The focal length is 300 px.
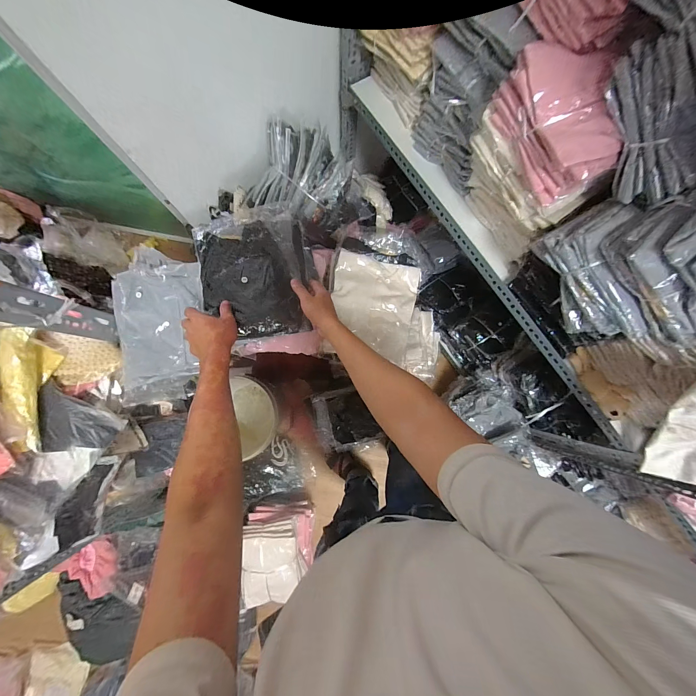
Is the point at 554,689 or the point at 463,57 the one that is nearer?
the point at 554,689

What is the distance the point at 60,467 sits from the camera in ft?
2.035

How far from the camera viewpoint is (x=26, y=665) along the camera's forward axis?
1.185 m

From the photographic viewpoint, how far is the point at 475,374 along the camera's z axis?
1226 millimetres

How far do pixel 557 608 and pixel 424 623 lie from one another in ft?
0.290

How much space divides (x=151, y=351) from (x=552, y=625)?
750mm

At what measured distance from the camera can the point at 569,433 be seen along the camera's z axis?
0.999m

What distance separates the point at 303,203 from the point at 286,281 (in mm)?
301

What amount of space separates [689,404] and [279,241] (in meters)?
0.784

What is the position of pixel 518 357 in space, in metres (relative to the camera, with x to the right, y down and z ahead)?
(0.590, 0.031, 1.025)

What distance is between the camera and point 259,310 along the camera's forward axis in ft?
2.038

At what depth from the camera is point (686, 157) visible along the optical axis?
16.87 inches

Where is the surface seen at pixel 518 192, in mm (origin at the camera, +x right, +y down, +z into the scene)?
(331, -302, 575)

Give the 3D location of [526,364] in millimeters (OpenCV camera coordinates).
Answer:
(606, 54, 1006)

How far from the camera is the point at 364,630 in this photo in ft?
0.738

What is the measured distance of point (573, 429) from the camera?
0.982 m

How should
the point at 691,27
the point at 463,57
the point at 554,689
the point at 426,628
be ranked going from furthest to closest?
the point at 463,57 → the point at 691,27 → the point at 426,628 → the point at 554,689

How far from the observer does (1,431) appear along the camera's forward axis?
536 millimetres

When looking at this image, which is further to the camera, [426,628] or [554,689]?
[426,628]

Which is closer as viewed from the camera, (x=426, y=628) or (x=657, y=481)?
(x=426, y=628)

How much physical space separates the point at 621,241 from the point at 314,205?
2.184 feet

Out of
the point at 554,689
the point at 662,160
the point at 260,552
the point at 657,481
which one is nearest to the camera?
the point at 554,689

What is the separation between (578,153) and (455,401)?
86.9 centimetres
